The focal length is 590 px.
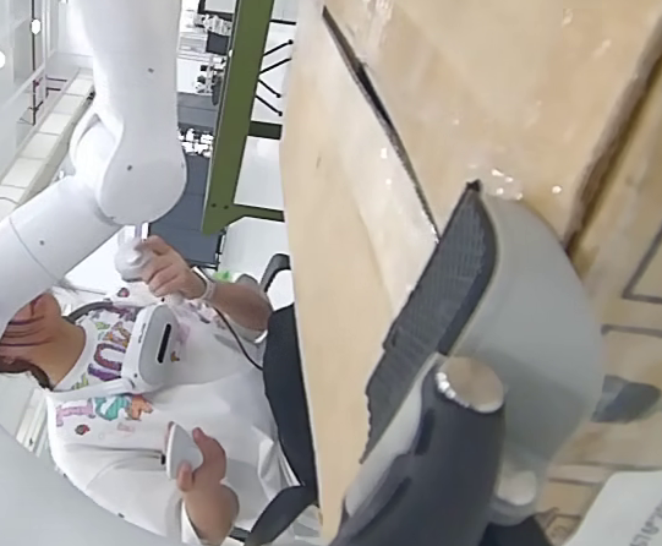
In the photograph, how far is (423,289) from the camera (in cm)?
9.8

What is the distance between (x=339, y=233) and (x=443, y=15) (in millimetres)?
96

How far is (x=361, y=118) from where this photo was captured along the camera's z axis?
0.681 feet

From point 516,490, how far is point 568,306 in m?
0.025

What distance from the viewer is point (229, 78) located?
0.991m

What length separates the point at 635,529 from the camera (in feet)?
0.443

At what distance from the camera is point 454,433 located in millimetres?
79

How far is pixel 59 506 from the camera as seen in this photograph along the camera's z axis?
447mm

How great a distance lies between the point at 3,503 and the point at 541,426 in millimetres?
444

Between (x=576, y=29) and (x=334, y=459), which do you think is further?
(x=334, y=459)

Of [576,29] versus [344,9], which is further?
[344,9]

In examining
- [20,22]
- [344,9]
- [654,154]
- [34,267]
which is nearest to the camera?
[654,154]

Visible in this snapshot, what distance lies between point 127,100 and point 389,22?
371 mm

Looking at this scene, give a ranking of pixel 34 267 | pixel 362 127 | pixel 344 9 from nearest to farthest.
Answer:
pixel 362 127, pixel 344 9, pixel 34 267

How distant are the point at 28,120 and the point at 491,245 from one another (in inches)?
285.17

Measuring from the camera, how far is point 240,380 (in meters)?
0.996

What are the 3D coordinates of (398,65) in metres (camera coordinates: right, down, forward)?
(0.019, -0.059, 0.173)

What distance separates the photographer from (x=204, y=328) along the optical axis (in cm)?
105.0

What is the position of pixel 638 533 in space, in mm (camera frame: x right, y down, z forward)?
(58, 50, 136)

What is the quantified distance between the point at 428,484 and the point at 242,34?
3.234 ft

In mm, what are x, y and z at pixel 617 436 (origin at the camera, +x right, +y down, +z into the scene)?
(46, 27, 115)

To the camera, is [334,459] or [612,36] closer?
[612,36]

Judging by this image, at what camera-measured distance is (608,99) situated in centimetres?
8.5
